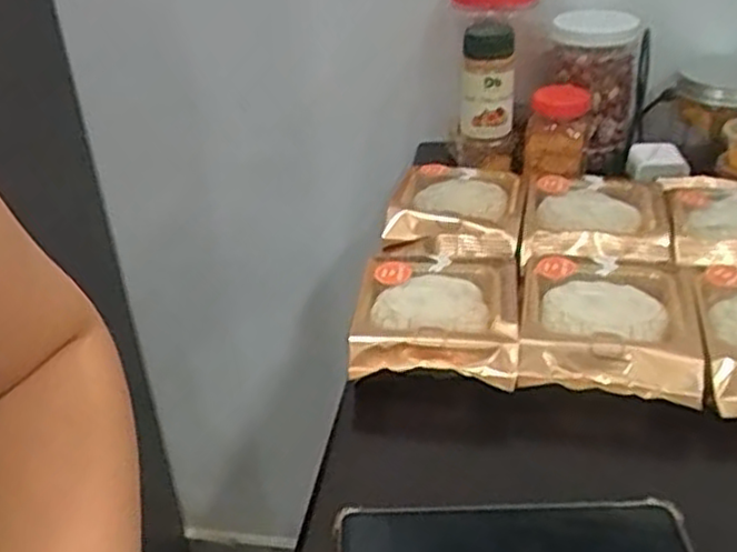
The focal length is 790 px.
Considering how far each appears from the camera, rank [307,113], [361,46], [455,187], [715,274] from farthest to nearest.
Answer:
[307,113]
[361,46]
[455,187]
[715,274]

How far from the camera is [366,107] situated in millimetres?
871

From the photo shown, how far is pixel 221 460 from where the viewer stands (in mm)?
1112

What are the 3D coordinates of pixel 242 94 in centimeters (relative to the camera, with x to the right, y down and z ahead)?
(-16.5, -23.8, 102.6)

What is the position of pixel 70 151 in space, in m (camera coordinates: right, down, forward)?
(-0.327, -0.137, 0.848)

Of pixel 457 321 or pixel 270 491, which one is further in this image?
pixel 270 491

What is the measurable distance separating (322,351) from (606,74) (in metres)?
0.452

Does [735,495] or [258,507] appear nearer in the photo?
[735,495]

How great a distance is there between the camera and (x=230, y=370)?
1.053 metres

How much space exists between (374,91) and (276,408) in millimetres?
427

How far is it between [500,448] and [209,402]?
0.703 meters

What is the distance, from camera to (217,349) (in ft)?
3.475

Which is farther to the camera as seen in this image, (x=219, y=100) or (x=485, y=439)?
(x=219, y=100)

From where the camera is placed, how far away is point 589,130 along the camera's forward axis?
2.296 feet

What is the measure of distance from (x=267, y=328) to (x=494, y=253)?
20.17 inches

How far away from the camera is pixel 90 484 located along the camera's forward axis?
0.302 m

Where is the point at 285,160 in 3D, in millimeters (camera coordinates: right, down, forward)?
(-105, -145, 980)

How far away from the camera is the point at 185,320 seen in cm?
107.6

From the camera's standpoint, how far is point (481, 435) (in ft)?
1.504

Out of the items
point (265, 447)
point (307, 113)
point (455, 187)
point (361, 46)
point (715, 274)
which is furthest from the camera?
point (265, 447)

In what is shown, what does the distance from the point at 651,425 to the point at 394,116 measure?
0.481 meters

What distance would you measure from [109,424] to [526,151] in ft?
1.592

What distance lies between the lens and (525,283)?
51.2 centimetres
